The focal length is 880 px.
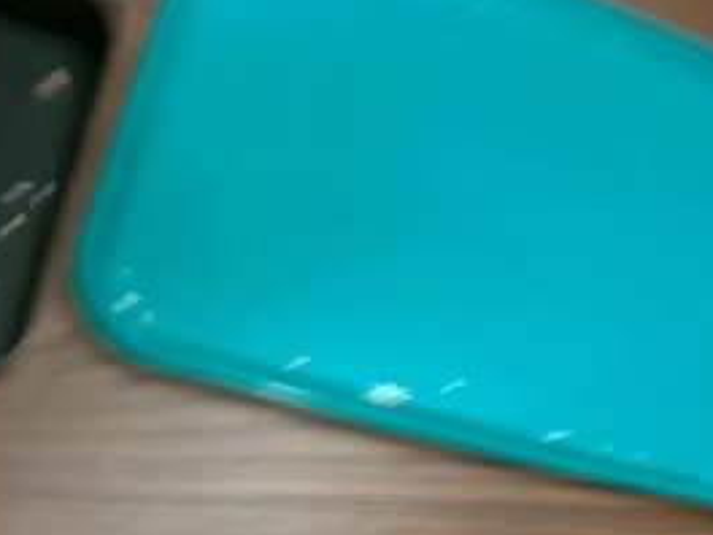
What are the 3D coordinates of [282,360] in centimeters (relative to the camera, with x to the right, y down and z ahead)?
(-3.3, 4.3, 40.4)

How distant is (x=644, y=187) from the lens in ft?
1.683

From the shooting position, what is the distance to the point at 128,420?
0.375 meters

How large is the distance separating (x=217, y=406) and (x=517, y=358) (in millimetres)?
153

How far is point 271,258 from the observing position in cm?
42.1

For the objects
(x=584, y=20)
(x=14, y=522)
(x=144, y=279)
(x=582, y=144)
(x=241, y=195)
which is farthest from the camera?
(x=584, y=20)

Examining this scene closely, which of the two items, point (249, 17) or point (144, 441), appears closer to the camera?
point (144, 441)

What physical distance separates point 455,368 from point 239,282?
0.112 metres

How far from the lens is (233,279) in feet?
1.350

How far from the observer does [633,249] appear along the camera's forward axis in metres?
0.492

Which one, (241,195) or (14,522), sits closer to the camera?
(14,522)

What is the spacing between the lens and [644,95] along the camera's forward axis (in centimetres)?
54.1

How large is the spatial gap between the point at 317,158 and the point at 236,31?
8.0cm

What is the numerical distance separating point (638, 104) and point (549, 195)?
0.344 feet

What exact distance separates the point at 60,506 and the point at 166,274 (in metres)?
0.107

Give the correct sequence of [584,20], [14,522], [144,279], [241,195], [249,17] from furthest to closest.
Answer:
[584,20]
[249,17]
[241,195]
[144,279]
[14,522]

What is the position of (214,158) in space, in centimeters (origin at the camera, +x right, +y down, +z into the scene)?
(-6.7, -5.2, 43.2)

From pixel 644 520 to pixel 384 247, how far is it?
19.3 centimetres

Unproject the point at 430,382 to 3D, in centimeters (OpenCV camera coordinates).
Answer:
(3.7, 5.6, 42.2)

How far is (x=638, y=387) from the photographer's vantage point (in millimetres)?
459

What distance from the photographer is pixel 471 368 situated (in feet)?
1.416

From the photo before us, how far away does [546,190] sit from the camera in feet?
1.601
